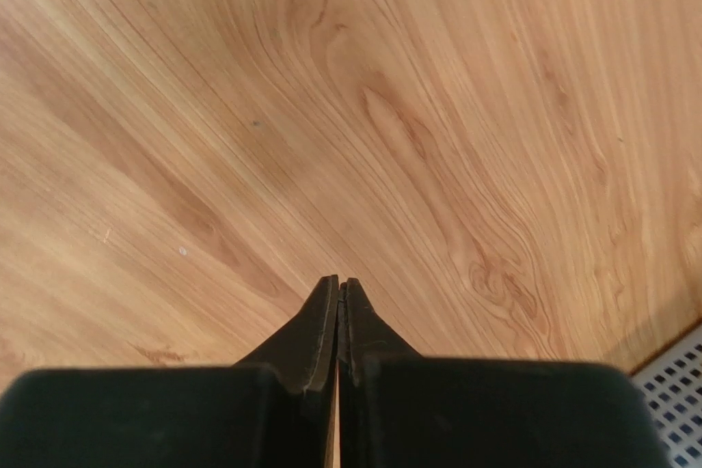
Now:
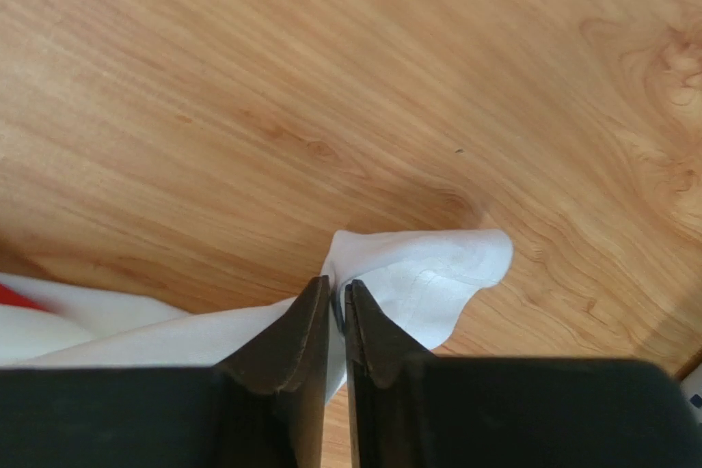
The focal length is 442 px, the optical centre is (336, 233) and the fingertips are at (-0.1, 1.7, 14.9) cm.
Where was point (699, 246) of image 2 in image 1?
[685, 269]
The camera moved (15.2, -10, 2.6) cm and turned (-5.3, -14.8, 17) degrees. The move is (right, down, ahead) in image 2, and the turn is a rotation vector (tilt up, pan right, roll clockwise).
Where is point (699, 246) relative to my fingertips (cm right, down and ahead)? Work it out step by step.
In image 1: (685, 269)
Lens distortion: small
Without the rotation = (685, 269) rotated by (5.3, 14.8, -17) degrees = (914, 76)
Parallax in x = 914 - 699 = 215 px
Pixels from centre = 914 - 336 = 578 px
Depth = (focal length * move right - pixels from centre * move ahead) / parallax = (442 * 15.2 - 578 * 2.6) / 215 = (6718.4 - 1502.8) / 215 = 5215.6 / 215 = 24.3 cm
Right of the camera ≈ 20.2 cm
Down from the camera ≈ 0.7 cm
From the fingertips = (right, down, depth) - fingertips = (20.2, 0.7, 24.3) - (-0.1, 1.7, 14.9) = (20.3, -1.0, 9.4) cm
Between the fingers? no
